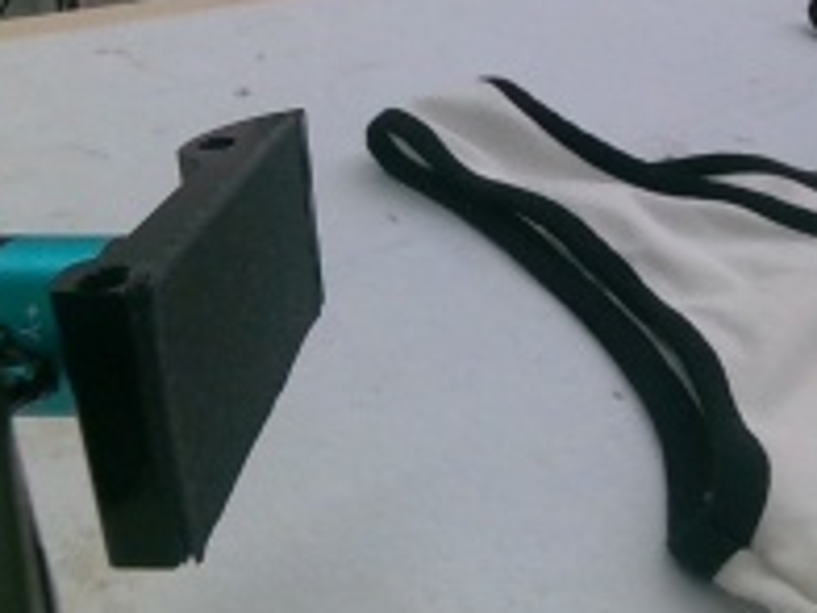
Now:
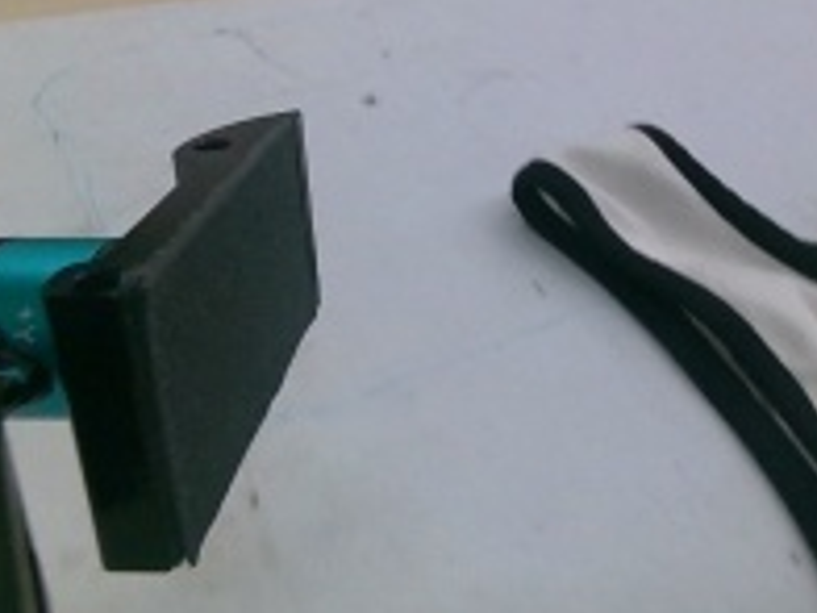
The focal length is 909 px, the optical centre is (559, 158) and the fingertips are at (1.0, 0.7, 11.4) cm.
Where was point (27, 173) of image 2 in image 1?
out of view
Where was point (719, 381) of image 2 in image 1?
[554, 270]
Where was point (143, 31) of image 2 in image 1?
[25, 57]
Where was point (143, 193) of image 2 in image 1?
[19, 175]
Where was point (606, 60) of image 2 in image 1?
[474, 49]
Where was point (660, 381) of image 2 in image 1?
[498, 273]
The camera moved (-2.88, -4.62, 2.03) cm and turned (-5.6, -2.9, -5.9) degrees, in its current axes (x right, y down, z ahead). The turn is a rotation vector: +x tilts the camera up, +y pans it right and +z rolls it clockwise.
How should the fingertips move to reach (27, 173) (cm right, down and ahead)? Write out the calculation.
Same point in image 1: out of view, so can't triangulate
Depth ≈ 24.5 cm
Right of the camera ≈ -14.5 cm
Down from the camera ≈ 0.4 cm
Offset = (right, down, depth) − fingertips = (-14.5, 0.4, 24.5) − (1.0, 0.7, 11.4) = (-15.5, -0.3, 13.1) cm
Would closing now pinch that exact spot? no
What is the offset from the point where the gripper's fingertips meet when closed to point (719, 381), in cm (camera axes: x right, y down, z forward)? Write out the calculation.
Same point in image 1: (554, 270)
Lens distortion: small
Without the rotation = (554, 270) rotated by (5.6, 2.9, 5.9) degrees = (593, 182)
Parallax in y = 182 − 381 = -199 px
Pixels from centre = 182 − 158 = 24 px
Depth = (focal length × move down − pixels from centre × move ahead) ÷ parallax = (909 × (-4.62) − 24 × 2.03) ÷ (-199) = (-4199.58 − 48.72) ÷ (-199) = -4248.3 ÷ (-199) = 21.3 cm
Right of the camera = (x − centre x) × depth ÷ focal length = (719 − 559) × 21.3 ÷ 909 = 3.7 cm
Down from the camera = (y − centre y) × depth ÷ focal length = (381 − 158) × 21.3 ÷ 909 = 5.2 cm
Offset = (right, down, depth) − fingertips = (3.7, 5.2, 21.3) − (1.0, 0.7, 11.4) = (2.7, 4.5, 9.9) cm
Would closing now pinch that exact spot? no
